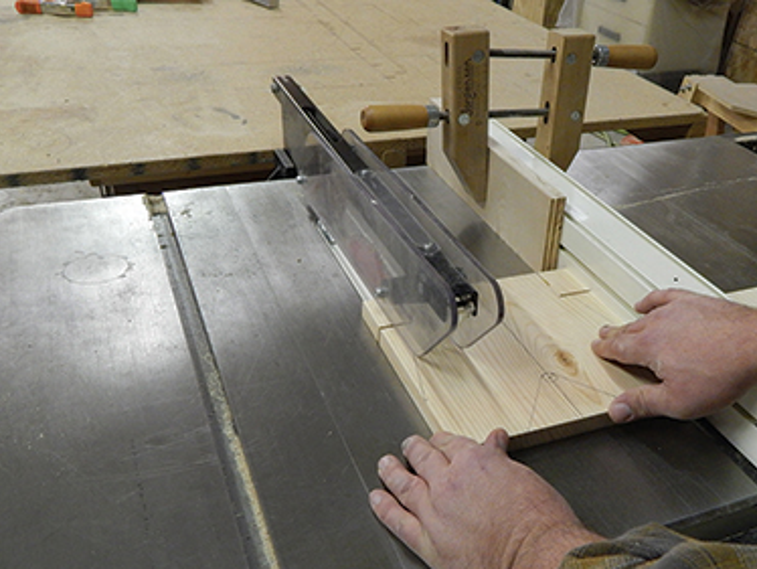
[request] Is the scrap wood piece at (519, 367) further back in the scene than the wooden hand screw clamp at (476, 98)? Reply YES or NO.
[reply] NO
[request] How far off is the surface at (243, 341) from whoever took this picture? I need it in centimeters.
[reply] 86.0 centimeters
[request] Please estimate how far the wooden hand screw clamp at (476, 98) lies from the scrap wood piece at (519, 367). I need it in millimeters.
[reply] 345 millimeters
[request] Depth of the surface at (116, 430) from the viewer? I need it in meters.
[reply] 0.763 meters
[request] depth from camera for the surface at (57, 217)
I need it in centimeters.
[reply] 102.9 centimeters
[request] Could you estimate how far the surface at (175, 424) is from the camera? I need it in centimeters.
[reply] 77.1 centimeters
